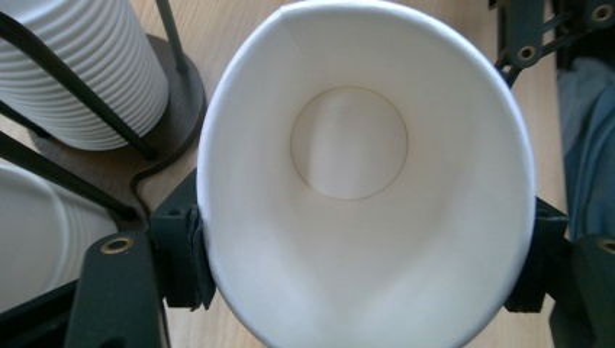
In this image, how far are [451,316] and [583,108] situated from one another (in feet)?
1.024

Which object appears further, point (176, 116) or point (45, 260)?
point (176, 116)

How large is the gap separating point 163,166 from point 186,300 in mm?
149

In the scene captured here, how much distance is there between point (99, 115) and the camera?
13.8 cm

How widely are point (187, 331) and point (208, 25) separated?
0.699 ft

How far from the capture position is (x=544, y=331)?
7.77 inches

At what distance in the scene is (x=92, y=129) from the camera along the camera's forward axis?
0.167 meters

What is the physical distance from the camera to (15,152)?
95 mm

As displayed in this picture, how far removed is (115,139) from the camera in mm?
182

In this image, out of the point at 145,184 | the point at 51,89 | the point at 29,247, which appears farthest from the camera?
the point at 145,184

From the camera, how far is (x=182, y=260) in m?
0.064

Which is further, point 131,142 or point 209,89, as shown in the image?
point 209,89

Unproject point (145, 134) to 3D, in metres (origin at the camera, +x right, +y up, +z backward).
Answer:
(-0.101, 0.025, -0.195)

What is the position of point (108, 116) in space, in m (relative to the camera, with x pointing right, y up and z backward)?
(-0.090, 0.026, -0.141)

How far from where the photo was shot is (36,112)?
14.8 cm

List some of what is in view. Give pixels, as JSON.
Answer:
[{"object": "white paper cup", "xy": [363, 189]}]

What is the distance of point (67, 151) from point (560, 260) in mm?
234

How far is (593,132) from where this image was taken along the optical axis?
9.97 inches
